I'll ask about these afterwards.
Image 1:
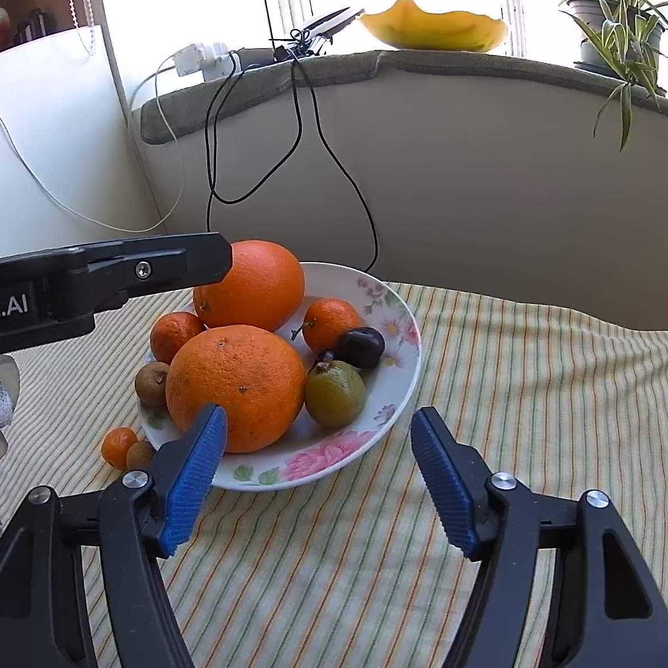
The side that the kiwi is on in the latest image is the left.
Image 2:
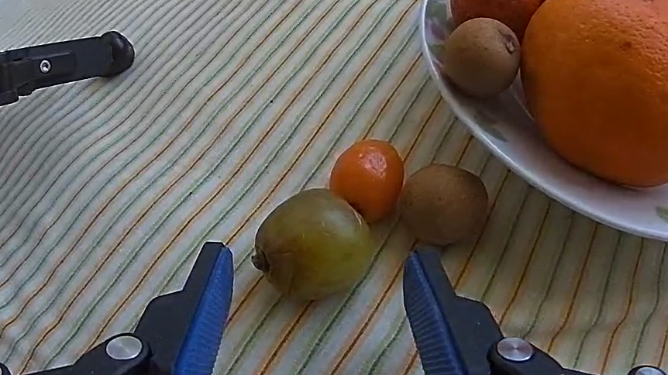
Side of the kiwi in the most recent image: right.
